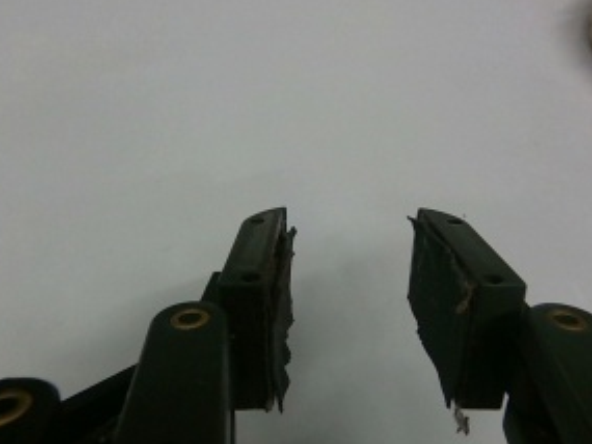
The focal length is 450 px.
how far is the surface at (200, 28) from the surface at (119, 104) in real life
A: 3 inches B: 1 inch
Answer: A
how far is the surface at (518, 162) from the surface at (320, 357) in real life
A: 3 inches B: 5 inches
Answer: B
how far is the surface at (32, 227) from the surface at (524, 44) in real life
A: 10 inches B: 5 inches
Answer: A
